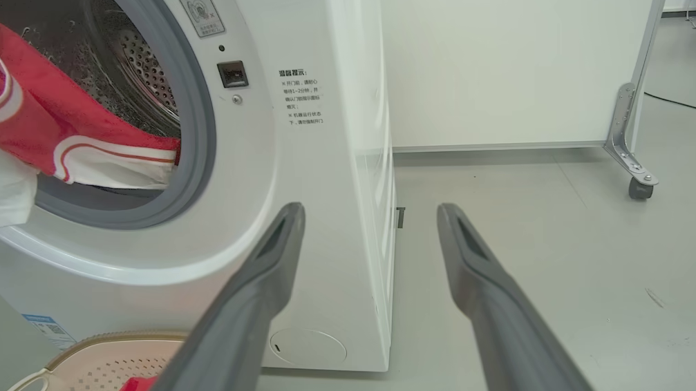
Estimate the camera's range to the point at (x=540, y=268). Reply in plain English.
Relative to the camera, the point at (x=540, y=268) sits at a depth of 610 mm.
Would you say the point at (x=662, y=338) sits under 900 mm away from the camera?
Yes
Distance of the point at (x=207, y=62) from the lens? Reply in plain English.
The depth of the point at (x=207, y=62) is 267 mm.
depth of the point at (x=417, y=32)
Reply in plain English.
The camera sees the point at (x=417, y=32) at a depth of 758 mm.
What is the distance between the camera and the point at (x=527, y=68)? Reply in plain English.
The point at (x=527, y=68) sits 765 mm from the camera.
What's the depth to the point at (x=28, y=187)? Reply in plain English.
The range from the camera to the point at (x=28, y=187) is 285 mm.
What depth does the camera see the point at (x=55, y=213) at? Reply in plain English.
The distance between the camera and the point at (x=55, y=213) comes out to 384 mm.
